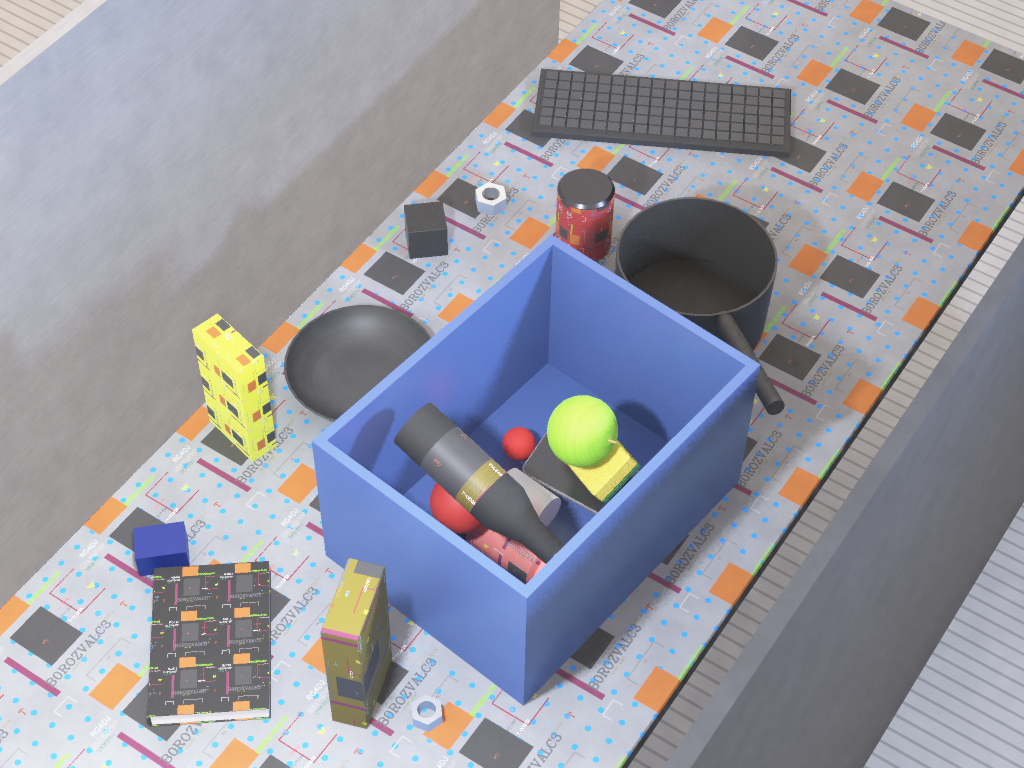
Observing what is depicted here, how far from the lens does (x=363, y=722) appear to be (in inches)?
77.99

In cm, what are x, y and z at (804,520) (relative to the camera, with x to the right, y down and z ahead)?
(52.1, 24.3, 328.0)

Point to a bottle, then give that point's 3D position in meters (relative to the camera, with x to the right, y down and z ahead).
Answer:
[475, 480], at (-0.039, 0.103, 1.970)

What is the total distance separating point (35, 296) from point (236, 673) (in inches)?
22.66

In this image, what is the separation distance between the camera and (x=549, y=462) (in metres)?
2.166

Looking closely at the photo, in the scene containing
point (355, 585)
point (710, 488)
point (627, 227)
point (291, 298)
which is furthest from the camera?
point (291, 298)

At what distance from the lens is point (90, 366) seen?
2.447 metres

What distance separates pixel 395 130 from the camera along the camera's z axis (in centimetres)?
288.5

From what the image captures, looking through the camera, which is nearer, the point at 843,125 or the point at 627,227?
the point at 627,227

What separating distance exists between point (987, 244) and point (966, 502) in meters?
0.353

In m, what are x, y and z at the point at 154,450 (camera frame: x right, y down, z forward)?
(-0.523, 0.097, 2.693)

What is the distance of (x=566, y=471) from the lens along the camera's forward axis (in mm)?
2157

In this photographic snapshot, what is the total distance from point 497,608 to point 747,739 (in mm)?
289

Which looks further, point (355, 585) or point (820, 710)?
point (820, 710)

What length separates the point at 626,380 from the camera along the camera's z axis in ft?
7.264

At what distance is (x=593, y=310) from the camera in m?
2.169

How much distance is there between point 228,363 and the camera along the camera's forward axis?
2.087 m

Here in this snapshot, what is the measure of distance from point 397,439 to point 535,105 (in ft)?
2.556

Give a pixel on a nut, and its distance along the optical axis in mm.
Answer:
(426,704), 2001 mm
